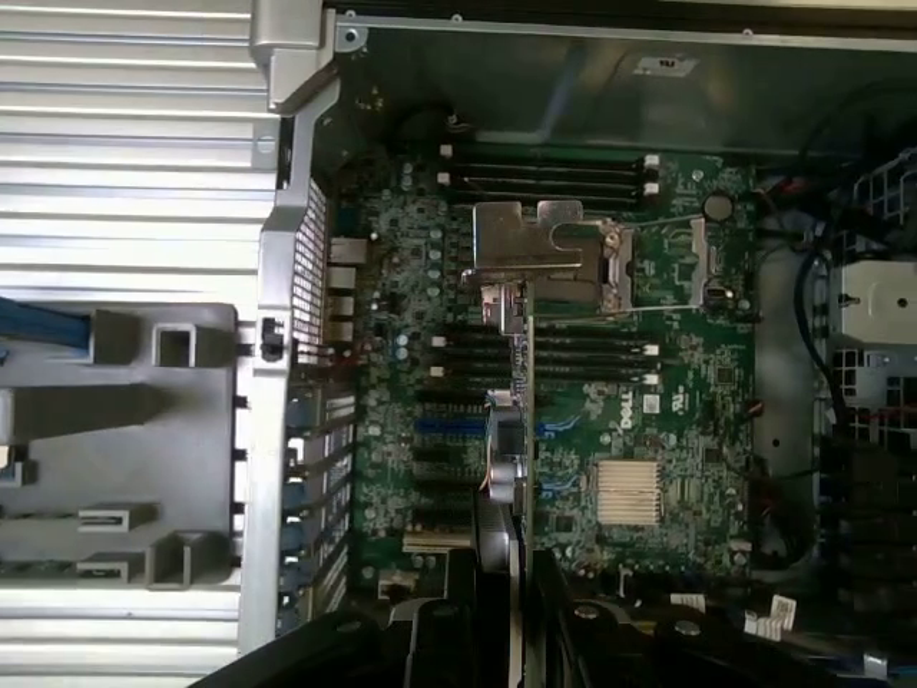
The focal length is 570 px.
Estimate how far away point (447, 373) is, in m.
0.402
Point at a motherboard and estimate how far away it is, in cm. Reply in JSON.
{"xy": [645, 390], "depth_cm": 40.7}
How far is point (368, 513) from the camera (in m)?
0.400
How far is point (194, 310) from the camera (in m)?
0.425
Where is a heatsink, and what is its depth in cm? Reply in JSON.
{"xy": [628, 483], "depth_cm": 39.7}
